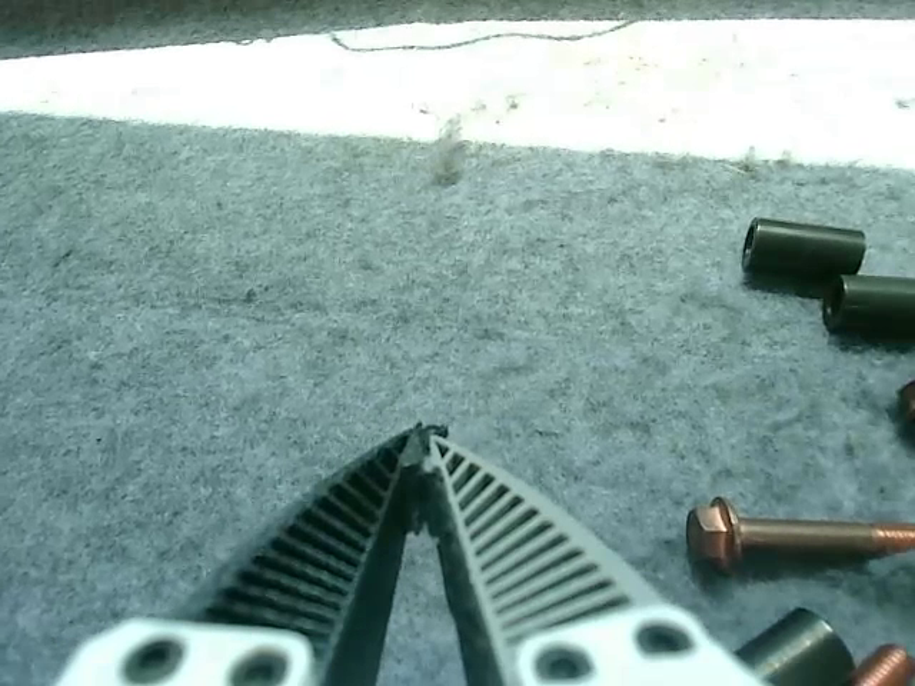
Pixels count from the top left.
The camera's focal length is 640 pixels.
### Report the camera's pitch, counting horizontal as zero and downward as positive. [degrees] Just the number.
58

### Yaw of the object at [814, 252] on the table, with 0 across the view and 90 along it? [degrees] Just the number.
16

